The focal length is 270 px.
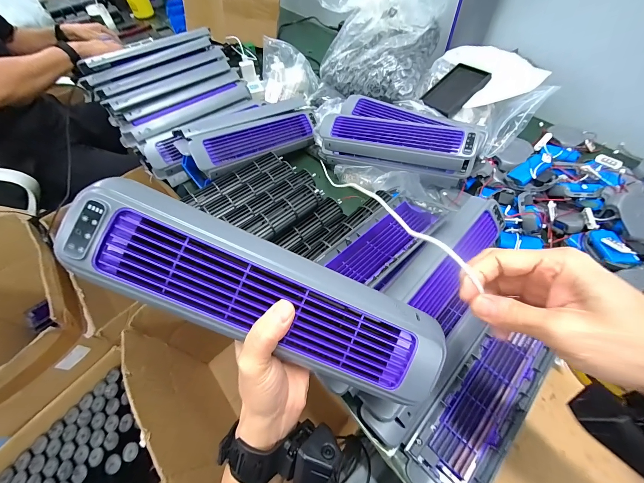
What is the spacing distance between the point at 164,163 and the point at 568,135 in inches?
34.74

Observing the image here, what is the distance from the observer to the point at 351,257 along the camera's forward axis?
0.377 metres

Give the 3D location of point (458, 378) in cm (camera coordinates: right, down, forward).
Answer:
(18.1, 18.2, 36.2)

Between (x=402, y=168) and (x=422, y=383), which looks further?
(x=402, y=168)

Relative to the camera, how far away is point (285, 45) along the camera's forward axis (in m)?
0.627

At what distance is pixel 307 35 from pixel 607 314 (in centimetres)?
117.9

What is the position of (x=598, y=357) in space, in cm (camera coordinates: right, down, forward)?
(15.8, 6.7, 15.6)

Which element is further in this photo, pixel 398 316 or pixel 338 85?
pixel 338 85

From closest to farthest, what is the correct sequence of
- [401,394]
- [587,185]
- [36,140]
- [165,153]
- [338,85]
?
[401,394]
[587,185]
[165,153]
[338,85]
[36,140]

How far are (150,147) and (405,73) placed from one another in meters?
0.576

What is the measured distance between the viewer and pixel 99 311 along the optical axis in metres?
0.731

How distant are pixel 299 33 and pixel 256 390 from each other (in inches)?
46.78

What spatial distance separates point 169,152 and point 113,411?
735 mm

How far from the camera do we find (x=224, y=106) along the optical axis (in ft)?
2.099

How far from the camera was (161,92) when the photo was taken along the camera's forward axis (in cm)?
59.7

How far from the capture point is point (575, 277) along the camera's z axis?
0.563ft

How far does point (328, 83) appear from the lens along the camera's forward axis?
68.5 cm

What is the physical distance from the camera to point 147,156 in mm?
563

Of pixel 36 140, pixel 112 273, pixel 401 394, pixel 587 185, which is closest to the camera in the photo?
pixel 112 273

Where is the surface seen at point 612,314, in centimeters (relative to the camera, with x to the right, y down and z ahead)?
(16.6, 4.2, 15.5)

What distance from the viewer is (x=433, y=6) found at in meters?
0.614

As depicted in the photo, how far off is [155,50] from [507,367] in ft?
2.928
